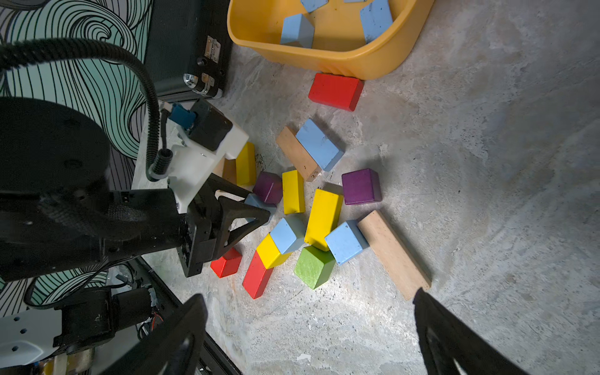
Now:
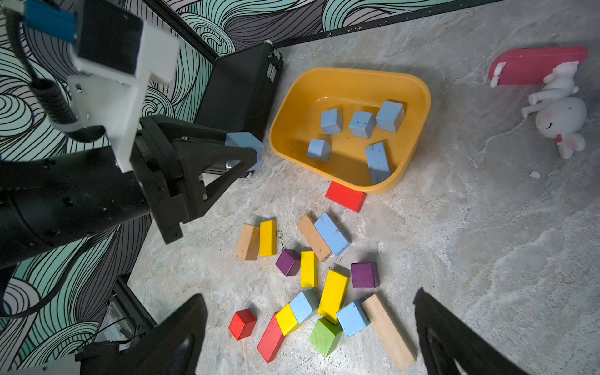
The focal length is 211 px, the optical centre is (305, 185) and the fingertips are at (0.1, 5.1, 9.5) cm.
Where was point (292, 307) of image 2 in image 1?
[273, 237]
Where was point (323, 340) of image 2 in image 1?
[310, 270]
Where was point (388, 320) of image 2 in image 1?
[392, 241]
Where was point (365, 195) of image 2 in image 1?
[360, 83]
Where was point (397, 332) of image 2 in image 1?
[405, 254]
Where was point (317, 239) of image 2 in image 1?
[300, 154]
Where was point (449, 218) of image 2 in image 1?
[489, 89]
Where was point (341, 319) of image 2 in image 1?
[331, 245]
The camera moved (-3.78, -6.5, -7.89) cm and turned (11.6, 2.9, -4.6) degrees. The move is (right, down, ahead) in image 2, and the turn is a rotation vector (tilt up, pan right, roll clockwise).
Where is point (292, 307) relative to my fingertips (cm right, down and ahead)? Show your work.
Match in image 1: (273, 237)
Lens distortion: small
Corrected for the turn = (273, 237) rotated by (-11.6, -2.9, 4.6) degrees = (253, 283)
Shift in x = 253 - 292 = -39 px
Pixels from centre = 253 - 305 = -52 px
Depth = (focal length * move right - pixels from centre * move ahead) / shift = (211 * (-3.78) - (-52) * (-7.89)) / (-39) = (-797.58 - 410.28) / (-39) = -1207.86 / (-39) = 31.0 cm
Right of the camera ~ -1.8 cm
Down from the camera ~ 16.8 cm
Offset = (right, down, depth) - fingertips = (-1.8, 16.8, 31.0) - (0.1, 5.1, 9.5) = (-1.9, 11.7, 21.5) cm
Between the fingers? no
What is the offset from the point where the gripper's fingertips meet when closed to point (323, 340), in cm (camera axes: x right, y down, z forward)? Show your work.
Match in image 1: (310, 270)
Lens distortion: small
Corrected for the turn = (310, 270) rotated by (-11.6, -2.9, 4.6) degrees = (290, 325)
Shift in x = 290 - 323 = -33 px
Pixels from centre = 290 - 305 = -15 px
Depth = (focal length * move right - pixels from centre * move ahead) / shift = (211 * (-3.78) - (-15) * (-7.89)) / (-33) = (-797.58 - 118.35) / (-33) = -915.93 / (-33) = 27.8 cm
Right of the camera ~ 2.4 cm
Down from the camera ~ 19.1 cm
Offset = (right, down, depth) - fingertips = (2.4, 19.1, 27.8) - (0.1, 5.1, 9.5) = (2.3, 14.0, 18.3) cm
Between the fingers? no
